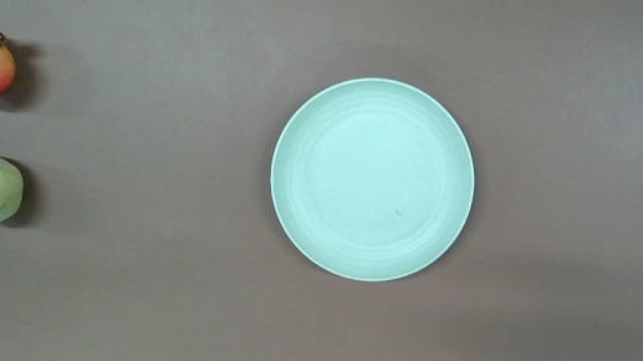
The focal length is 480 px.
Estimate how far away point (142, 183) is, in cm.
56.3
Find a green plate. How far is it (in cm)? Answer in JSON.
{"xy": [373, 168], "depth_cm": 55.2}
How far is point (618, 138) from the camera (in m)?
0.55
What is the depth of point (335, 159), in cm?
55.0
